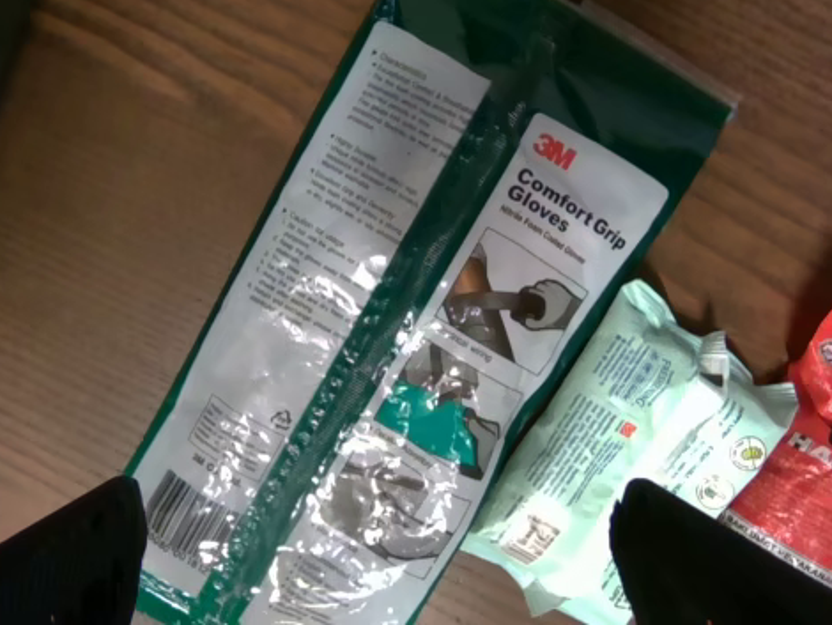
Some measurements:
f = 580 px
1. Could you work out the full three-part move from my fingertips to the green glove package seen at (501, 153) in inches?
right: 1.9 inches, up: 1.2 inches and forward: 5.7 inches
